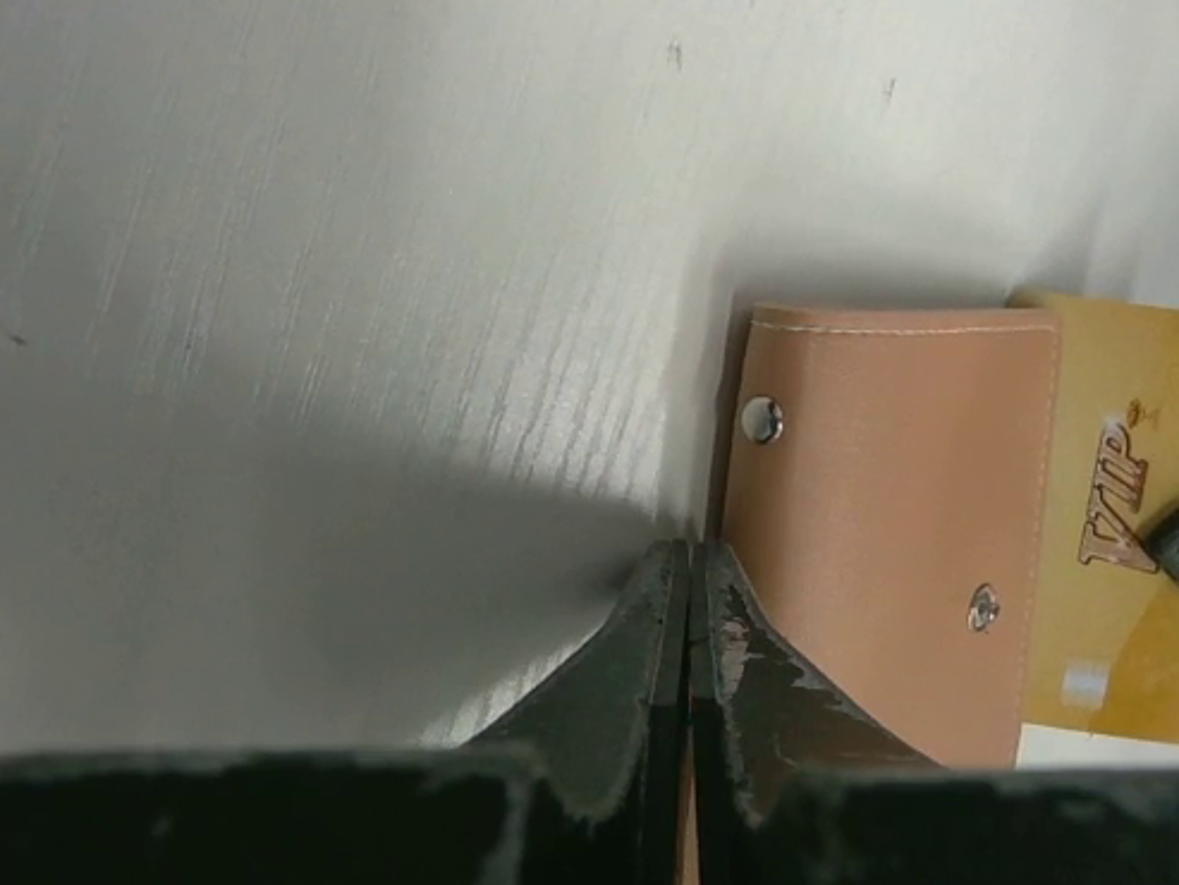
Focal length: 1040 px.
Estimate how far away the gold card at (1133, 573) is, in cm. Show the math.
True size ≈ 8.4 cm
Edges: (1112, 734), (1168, 310)
Size in the image = √((1168 − 1112)² + (734 − 310)²) = 428 px
Distance from the camera = focal length × true size ÷ size in the image = 1040 × 8.4 ÷ 428 = 20.4 cm
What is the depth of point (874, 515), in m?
0.157
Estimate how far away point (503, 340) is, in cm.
12.5
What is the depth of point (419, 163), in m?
0.113
